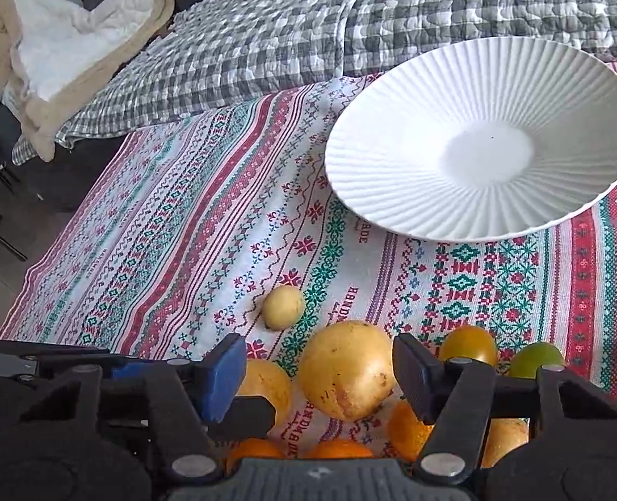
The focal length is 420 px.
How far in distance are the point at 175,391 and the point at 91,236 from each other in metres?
0.470

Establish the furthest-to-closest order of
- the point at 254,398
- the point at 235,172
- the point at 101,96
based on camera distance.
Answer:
1. the point at 101,96
2. the point at 235,172
3. the point at 254,398

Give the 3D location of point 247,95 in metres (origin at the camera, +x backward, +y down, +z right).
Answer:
(-0.484, -0.187, -0.075)

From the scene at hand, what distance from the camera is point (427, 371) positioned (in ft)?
0.334

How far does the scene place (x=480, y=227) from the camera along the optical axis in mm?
200

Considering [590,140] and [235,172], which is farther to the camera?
[235,172]

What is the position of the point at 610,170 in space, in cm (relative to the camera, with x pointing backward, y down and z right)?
(-17.7, -4.1, 15.7)

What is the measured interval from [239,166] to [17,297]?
0.384 m

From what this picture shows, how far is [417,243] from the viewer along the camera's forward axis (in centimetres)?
25.0

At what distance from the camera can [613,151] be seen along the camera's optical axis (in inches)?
7.24

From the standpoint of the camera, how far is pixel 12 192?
229.4 centimetres

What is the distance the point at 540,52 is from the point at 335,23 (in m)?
0.225

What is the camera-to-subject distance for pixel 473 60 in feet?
0.975

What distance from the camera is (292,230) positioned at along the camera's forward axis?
0.315 m

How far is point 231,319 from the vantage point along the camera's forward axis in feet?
0.905

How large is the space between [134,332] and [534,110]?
1.149ft

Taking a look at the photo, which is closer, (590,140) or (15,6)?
(590,140)

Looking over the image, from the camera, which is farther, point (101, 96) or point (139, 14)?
point (139, 14)

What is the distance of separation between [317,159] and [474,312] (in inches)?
7.44

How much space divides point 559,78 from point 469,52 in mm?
82

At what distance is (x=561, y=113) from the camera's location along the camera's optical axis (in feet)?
0.784

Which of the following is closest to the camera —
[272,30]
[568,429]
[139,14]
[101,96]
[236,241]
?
[568,429]

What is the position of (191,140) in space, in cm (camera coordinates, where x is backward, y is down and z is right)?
(-49.8, -13.5, -14.5)
